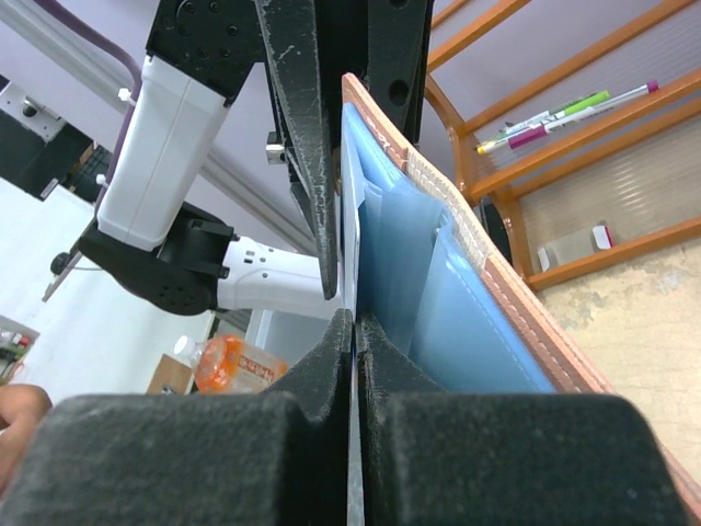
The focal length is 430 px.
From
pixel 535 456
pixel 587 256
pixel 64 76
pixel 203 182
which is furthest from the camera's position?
pixel 64 76

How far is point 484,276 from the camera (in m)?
0.097

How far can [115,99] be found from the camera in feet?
1.939

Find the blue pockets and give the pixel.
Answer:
(438, 307)

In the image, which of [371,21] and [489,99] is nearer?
[371,21]

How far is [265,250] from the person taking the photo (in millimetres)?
443

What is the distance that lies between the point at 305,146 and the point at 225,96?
139 mm

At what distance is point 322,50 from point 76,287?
2887 millimetres

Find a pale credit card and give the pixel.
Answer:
[351, 252]

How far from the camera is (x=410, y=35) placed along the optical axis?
159 millimetres

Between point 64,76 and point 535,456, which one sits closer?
point 535,456

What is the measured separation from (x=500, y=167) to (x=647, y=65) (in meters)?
0.175

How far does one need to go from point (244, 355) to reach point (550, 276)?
473 mm

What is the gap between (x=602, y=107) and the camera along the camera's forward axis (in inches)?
16.10

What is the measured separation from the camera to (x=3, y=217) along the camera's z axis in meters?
2.359

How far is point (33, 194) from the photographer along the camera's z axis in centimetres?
98.2

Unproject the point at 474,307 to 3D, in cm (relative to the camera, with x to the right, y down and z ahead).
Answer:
(2.7, 0.9, 9.9)

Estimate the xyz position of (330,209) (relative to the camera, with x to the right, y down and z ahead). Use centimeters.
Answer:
(-1.1, -2.3, 16.8)

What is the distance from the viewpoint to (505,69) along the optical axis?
1.767ft
